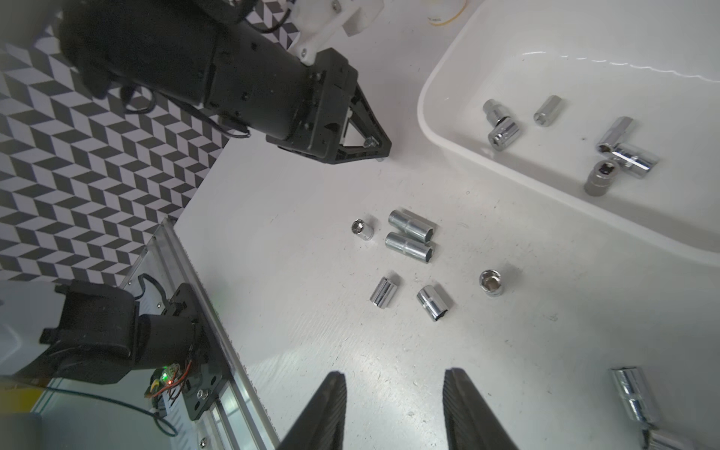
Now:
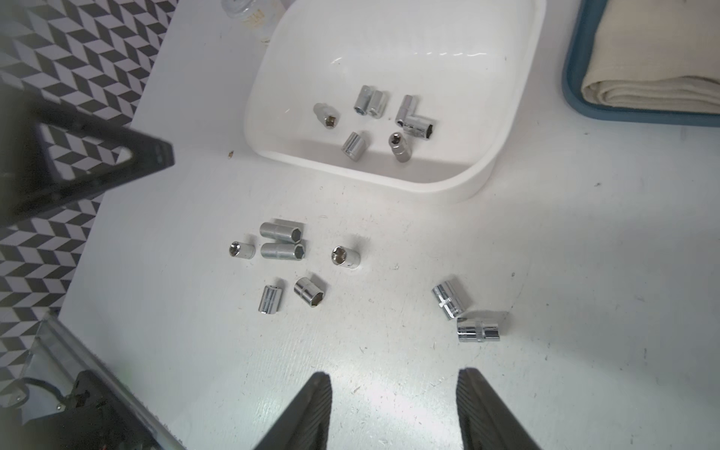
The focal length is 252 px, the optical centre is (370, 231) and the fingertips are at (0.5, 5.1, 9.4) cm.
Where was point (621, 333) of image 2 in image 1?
out of view
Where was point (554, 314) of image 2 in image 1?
out of view
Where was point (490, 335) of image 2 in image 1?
out of view
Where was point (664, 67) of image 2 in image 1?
out of view
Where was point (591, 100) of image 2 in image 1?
out of view
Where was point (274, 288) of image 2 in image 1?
[390, 282]
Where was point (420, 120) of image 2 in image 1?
[641, 153]
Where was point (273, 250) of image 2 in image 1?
[401, 243]
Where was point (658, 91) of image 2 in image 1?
out of view
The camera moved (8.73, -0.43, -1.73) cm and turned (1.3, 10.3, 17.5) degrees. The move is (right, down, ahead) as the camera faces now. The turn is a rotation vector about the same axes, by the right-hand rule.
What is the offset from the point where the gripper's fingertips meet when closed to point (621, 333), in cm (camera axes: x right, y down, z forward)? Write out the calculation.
In image 1: out of view, so can't triangulate
Estimated depth: about 15.8 cm
Right of the camera: about 15.8 cm
Down from the camera: about 5.9 cm
Offset = (right, down, depth) - fingertips = (15.8, 5.9, 15.8) - (0.5, 5.1, 9.4) = (15.3, 0.8, 6.4) cm
Between the fingers? no
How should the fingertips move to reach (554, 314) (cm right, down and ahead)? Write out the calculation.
In image 1: out of view, so can't triangulate
Estimated depth: about 17.3 cm
Right of the camera: about 12.6 cm
Down from the camera: about 5.2 cm
Offset = (right, down, depth) - fingertips = (12.6, 5.2, 17.3) - (0.5, 5.1, 9.4) = (12.1, 0.1, 7.9) cm
Between the fingers? no
